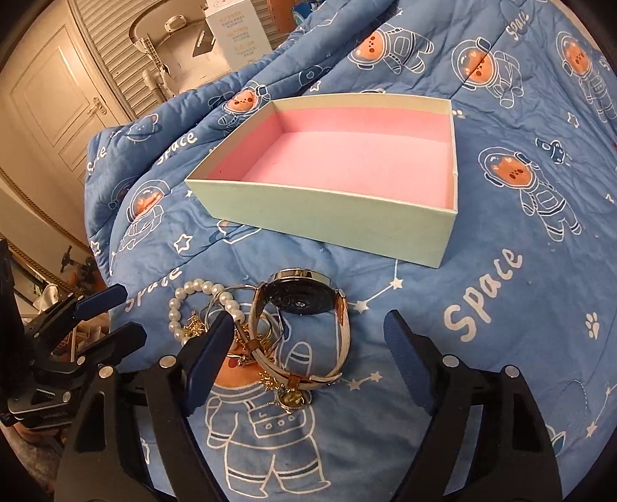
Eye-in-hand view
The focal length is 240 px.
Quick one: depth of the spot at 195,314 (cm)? 15.3cm
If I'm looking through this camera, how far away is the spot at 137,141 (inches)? 9.9in
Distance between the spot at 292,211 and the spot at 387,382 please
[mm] 112mm
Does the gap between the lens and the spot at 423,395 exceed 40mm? Yes
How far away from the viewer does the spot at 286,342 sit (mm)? 129mm
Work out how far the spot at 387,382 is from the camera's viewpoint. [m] 0.101m
